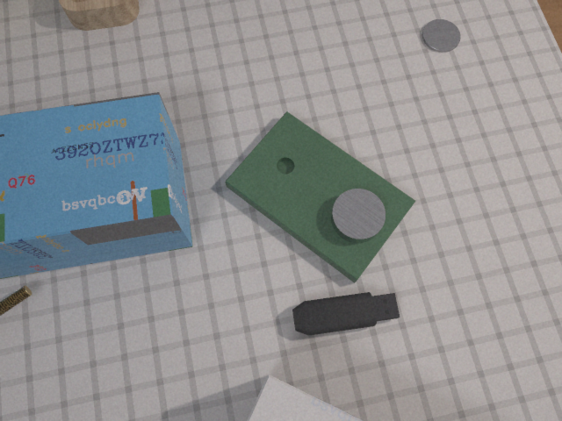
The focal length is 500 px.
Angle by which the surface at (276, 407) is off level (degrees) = 0
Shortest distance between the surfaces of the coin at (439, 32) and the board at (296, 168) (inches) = 4
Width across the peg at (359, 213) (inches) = 1
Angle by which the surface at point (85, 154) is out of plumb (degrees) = 90
